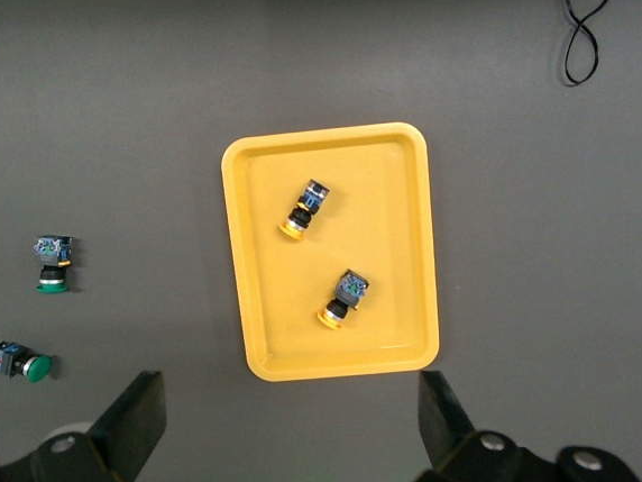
> Would you say the surface at [295, 476] or the surface at [46, 23] is farther from the camera?
The surface at [295, 476].
> Where along the depth axis is the surface at [3, 347], counting from the camera? Round it.
24 inches.
> Report the depth value at the surface at [632, 128]. Round it.
23 inches.
> What's the camera depth reading for the surface at [158, 243]? Round it.
24 inches.
> If I drew a straight line from the surface at [46, 23] to the surface at [235, 251], how long would it be? Round it.
16 inches.
> camera to the surface at [73, 335] distance pls
Round it.
25 inches.
> Looking at this photo, what's the depth of the surface at [235, 251]? Round it.
23 inches.
